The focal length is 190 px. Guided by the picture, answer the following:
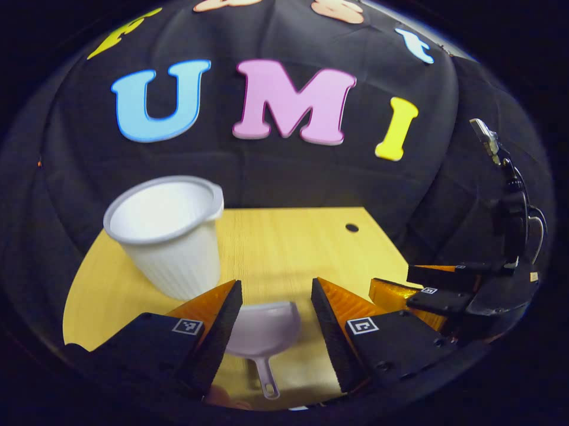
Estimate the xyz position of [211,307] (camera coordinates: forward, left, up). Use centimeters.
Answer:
(9.2, 4.2, -6.3)

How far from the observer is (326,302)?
0.342 ft

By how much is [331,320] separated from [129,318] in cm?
37.3

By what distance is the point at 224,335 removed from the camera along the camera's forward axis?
84 millimetres

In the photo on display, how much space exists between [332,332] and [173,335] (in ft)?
0.257

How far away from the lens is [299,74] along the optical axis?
295mm

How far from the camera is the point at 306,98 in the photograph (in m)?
0.338

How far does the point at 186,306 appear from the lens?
0.091m

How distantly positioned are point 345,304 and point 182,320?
0.299ft

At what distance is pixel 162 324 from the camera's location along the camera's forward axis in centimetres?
5.9

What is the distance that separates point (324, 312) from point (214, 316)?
0.065 meters

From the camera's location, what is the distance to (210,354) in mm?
58

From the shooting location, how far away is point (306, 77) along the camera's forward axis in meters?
0.301

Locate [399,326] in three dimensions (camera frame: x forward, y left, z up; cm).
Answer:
(6.0, -5.4, -5.8)

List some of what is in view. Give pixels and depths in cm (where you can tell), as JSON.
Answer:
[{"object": "desk", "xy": [273, 248]}, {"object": "white ribbed garbage bin", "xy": [169, 236], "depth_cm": 17.3}, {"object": "dustpan", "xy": [264, 334]}]
